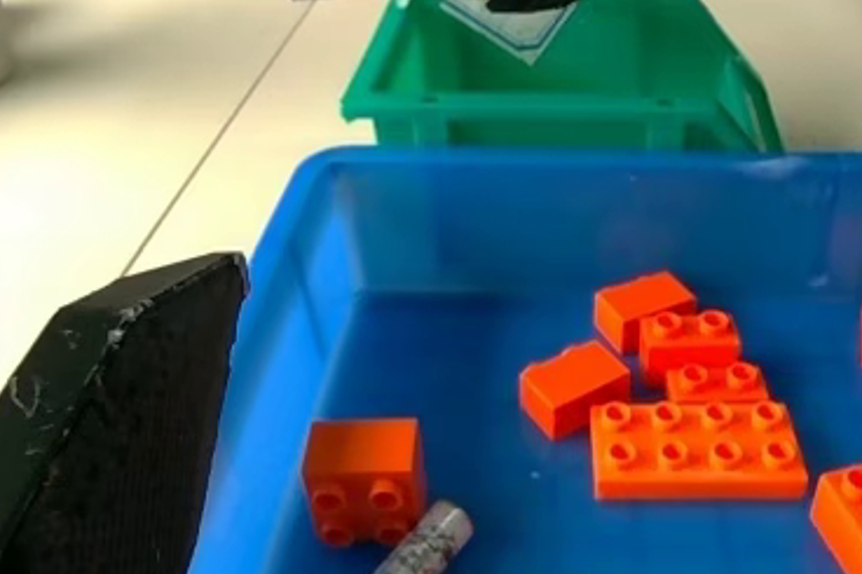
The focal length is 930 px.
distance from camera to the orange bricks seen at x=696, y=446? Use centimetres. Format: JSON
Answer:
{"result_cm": 26.9}
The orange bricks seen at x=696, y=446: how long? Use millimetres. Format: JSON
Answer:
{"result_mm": 58}
